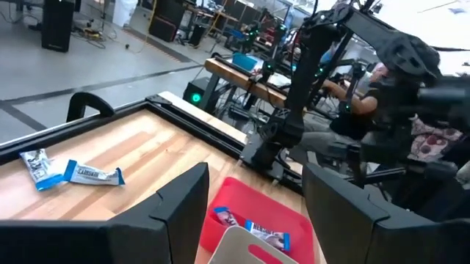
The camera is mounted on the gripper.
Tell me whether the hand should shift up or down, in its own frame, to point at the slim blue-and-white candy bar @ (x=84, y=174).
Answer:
Move the gripper down.
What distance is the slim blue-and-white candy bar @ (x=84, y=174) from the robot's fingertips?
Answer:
About 37.7 cm straight-line.
